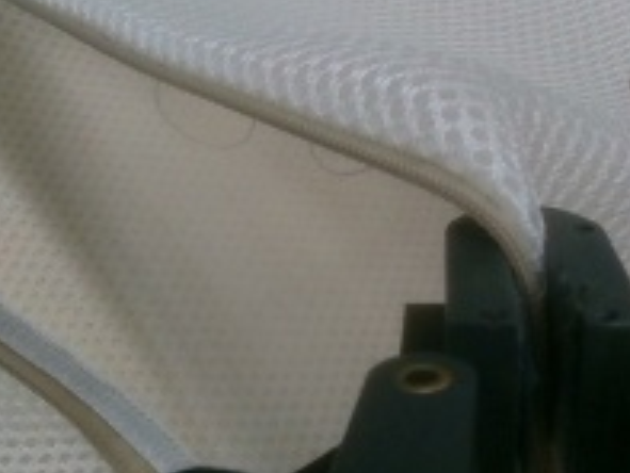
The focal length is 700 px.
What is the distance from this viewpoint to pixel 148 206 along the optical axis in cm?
19.9

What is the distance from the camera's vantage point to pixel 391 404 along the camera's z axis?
0.07m

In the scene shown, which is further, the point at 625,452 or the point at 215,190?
the point at 215,190

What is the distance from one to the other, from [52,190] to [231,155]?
4.6cm

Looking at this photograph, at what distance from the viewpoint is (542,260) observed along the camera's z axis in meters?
0.09

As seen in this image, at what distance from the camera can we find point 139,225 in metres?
0.20

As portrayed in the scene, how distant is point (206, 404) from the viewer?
0.609 feet

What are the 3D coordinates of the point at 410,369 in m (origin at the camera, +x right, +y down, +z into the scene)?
(0.010, 0.014, 0.071)

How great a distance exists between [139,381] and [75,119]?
7.3 cm

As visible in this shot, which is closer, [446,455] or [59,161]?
[446,455]

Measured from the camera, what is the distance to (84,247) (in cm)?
19.5

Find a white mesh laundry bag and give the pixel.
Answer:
(449, 11)

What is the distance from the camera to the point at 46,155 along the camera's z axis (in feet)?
0.66

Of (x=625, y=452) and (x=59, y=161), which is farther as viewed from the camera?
(x=59, y=161)

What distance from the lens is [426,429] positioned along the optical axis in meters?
0.06

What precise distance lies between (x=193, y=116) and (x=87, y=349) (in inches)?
2.65

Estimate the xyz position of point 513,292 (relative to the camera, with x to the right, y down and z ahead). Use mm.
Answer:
(24, 7, 81)
